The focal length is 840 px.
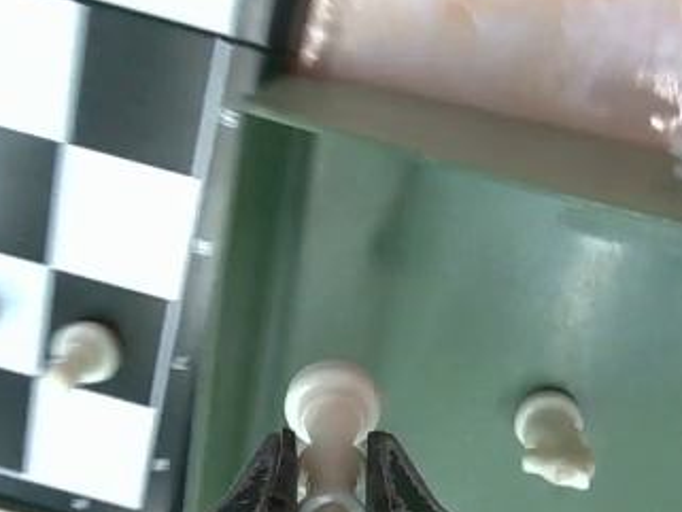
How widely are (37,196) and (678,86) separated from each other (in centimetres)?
15.4

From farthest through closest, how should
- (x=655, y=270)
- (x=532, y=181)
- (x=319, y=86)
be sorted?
(x=655, y=270) → (x=319, y=86) → (x=532, y=181)

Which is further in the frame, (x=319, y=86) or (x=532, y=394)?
(x=532, y=394)

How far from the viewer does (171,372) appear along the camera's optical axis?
0.701 ft

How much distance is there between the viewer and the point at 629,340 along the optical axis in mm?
214

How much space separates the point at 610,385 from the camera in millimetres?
218

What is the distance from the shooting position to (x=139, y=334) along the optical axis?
0.211 metres

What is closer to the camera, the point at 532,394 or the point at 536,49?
the point at 536,49

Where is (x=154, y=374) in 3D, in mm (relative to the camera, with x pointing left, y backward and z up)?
(48, -214, -31)

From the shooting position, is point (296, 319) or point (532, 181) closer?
point (532, 181)

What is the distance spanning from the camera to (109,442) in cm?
22.2

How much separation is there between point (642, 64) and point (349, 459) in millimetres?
117

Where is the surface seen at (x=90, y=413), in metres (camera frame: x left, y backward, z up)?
(0.067, -0.220, -0.042)

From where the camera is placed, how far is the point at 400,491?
0.108 meters

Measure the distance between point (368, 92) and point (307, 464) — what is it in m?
0.089

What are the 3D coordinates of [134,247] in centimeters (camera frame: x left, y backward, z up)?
(5.0, -20.4, 0.2)

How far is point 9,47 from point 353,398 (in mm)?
112

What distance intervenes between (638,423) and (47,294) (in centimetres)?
15.9

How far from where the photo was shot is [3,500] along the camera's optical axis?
0.758 feet

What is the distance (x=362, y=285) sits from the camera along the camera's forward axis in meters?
0.217

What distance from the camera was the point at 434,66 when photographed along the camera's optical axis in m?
0.201

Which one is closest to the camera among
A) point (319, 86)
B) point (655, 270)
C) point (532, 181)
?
point (532, 181)

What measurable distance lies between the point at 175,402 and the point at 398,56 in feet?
0.339
